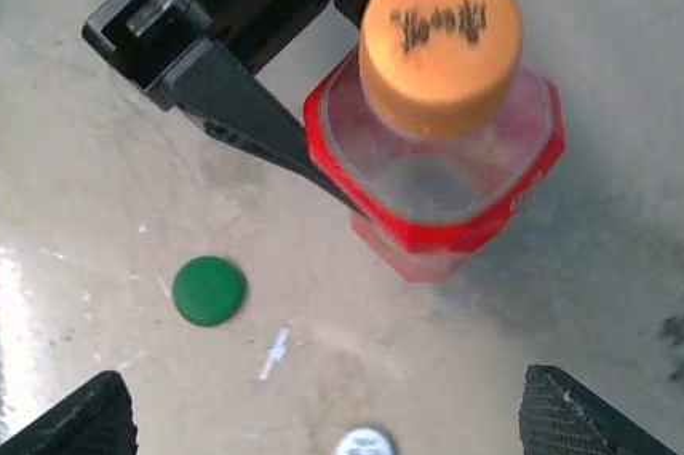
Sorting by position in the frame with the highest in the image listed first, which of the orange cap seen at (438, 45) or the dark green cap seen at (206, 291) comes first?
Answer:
The orange cap
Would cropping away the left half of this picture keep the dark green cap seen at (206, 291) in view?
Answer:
No
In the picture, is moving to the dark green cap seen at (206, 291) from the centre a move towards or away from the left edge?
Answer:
Towards
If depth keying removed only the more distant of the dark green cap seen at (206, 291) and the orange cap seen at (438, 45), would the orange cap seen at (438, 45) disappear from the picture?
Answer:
No
